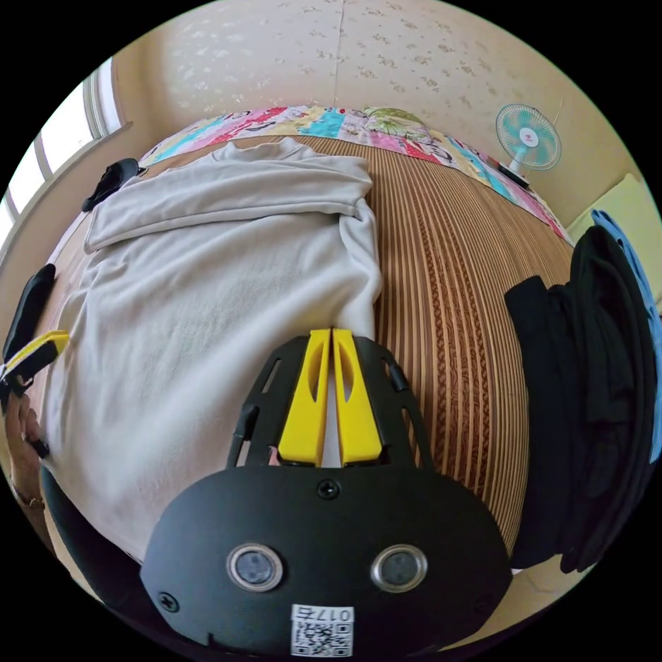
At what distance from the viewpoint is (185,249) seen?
0.173 metres

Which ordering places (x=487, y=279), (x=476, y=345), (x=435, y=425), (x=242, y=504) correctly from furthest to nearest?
1. (x=487, y=279)
2. (x=476, y=345)
3. (x=435, y=425)
4. (x=242, y=504)

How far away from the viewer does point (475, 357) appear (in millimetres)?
157

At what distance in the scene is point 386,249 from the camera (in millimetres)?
207

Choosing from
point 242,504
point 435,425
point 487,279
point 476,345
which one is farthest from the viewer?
point 487,279

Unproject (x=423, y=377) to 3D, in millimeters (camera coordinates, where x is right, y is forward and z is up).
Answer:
(75, 149, -37)

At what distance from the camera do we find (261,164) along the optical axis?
20.6cm

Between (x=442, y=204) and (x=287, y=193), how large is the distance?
10.08 inches

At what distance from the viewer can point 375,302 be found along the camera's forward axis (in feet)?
0.580

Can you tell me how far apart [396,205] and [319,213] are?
4.92 inches

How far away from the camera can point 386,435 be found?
2.48 inches

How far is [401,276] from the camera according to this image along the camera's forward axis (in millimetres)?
192

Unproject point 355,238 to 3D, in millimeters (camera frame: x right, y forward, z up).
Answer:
(25, 190, 94)

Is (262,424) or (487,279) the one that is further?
(487,279)

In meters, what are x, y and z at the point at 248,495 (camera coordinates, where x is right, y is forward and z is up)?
(-0.022, 0.039, -0.044)

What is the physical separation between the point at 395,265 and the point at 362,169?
182 mm

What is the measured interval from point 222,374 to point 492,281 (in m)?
0.309

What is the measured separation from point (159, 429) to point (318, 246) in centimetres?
20.9

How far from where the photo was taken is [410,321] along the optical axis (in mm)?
170

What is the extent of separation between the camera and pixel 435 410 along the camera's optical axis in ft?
0.450

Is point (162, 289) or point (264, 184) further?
point (264, 184)

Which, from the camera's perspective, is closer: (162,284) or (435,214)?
(162,284)
